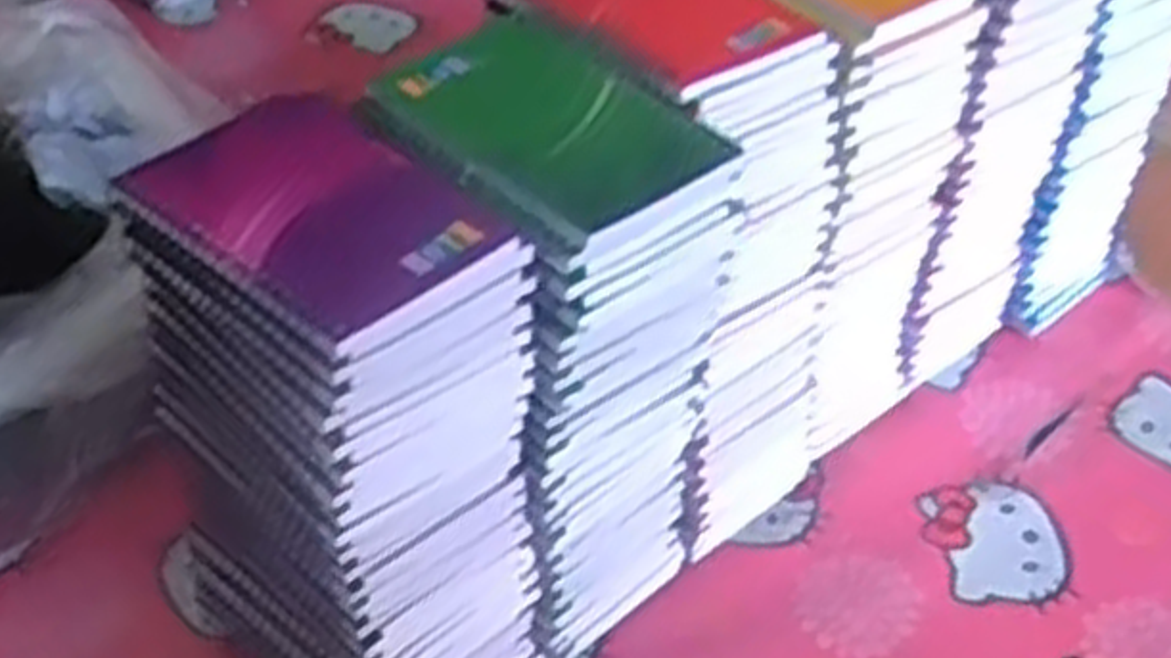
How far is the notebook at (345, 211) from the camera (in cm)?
53.2
